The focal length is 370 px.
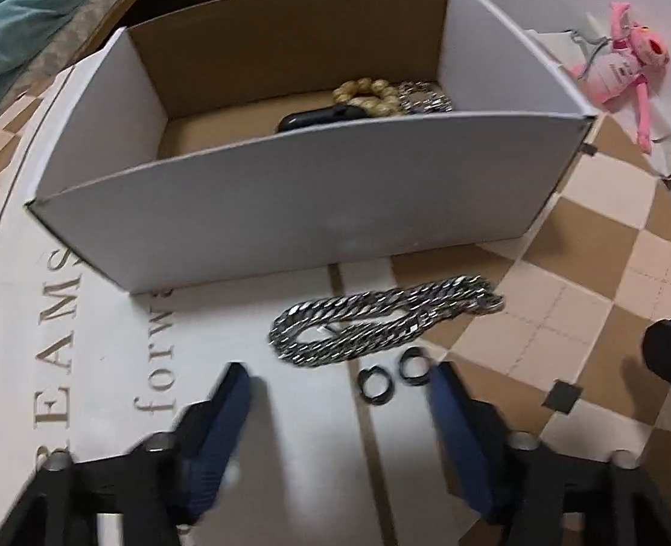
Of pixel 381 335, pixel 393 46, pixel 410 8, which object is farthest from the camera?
pixel 393 46

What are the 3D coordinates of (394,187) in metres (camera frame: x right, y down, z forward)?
(0.018, -0.026, 0.110)

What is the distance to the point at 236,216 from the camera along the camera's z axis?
0.111 meters

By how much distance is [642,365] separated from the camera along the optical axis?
4.62 inches

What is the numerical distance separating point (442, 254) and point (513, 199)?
3.9 centimetres

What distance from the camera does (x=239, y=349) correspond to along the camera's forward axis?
0.136 m

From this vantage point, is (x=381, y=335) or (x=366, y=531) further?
(x=381, y=335)

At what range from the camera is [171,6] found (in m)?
1.358

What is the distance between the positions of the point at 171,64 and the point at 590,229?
0.771ft

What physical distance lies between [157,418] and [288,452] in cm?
5.3

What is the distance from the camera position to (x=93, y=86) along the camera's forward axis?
0.117m

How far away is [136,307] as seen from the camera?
0.146 metres

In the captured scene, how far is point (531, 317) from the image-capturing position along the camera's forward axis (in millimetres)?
134

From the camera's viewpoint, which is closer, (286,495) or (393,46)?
(286,495)

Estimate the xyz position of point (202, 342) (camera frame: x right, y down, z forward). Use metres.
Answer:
(-0.052, 0.027, 0.138)

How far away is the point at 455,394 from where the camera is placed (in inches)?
3.72

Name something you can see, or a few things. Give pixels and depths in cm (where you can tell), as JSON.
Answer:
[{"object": "box", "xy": [312, 217], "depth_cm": 11.8}, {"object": "chain", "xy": [379, 322]}]

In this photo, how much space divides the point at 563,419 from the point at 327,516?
9.4 cm
